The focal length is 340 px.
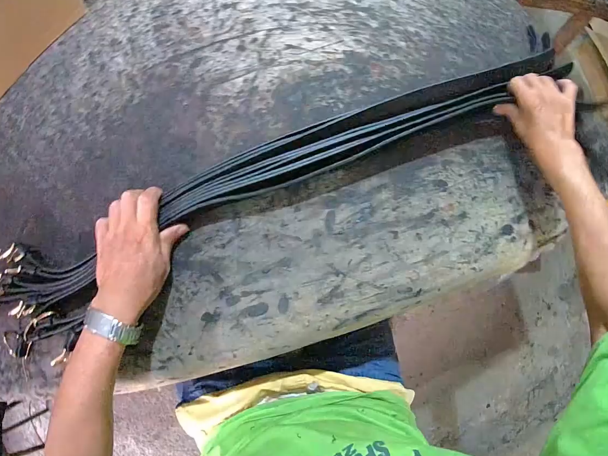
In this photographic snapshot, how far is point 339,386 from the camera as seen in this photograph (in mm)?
446

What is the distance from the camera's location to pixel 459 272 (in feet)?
1.235

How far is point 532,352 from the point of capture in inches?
41.35

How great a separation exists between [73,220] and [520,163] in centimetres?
63.2

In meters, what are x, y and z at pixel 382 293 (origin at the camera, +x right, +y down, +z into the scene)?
(0.090, 0.076, 0.372)

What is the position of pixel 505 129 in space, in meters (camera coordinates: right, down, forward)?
(0.294, -0.145, 0.413)

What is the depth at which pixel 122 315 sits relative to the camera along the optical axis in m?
0.285

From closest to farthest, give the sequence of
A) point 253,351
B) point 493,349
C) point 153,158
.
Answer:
point 253,351
point 153,158
point 493,349

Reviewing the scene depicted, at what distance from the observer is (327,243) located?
38.5 centimetres

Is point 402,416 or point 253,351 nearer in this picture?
point 253,351

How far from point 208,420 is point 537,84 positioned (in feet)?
2.185

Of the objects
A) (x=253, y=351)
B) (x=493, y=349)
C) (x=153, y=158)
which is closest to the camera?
(x=253, y=351)

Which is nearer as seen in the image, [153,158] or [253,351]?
[253,351]

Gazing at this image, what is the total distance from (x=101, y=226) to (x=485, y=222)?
1.543 ft

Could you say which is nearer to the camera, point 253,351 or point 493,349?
point 253,351

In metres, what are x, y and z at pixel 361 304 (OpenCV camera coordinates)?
(0.065, 0.087, 0.369)

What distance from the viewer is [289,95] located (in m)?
0.425

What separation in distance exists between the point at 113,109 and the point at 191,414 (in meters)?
0.465

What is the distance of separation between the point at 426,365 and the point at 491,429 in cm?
42.8

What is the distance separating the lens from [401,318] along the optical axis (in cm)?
110.5

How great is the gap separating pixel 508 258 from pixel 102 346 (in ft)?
1.597

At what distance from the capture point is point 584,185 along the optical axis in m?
0.276

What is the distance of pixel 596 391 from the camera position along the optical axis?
0.177 m
